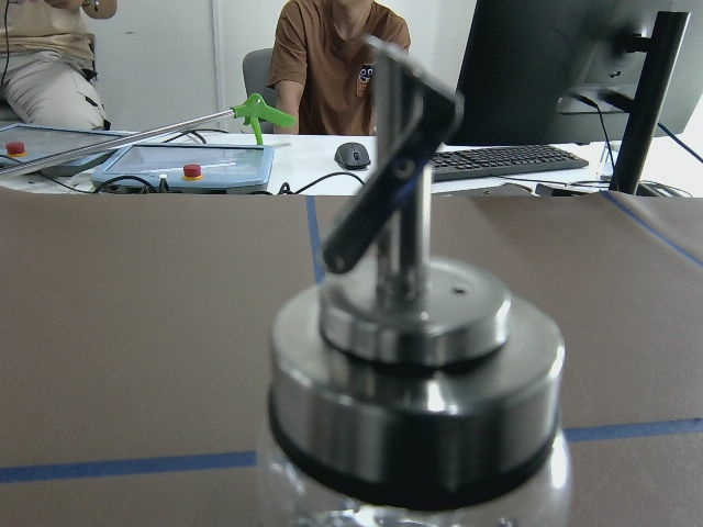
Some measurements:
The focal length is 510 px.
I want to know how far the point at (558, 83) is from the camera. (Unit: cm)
That's 75.2 cm.
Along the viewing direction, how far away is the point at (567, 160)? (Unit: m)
About 1.160 m.
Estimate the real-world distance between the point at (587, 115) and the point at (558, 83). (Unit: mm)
I'd say 95 mm.
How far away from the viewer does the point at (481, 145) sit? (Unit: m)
Somewhere near 0.771 m.
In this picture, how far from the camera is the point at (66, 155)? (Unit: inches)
Estimated at 35.0 in.
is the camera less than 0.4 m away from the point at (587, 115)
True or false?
False.
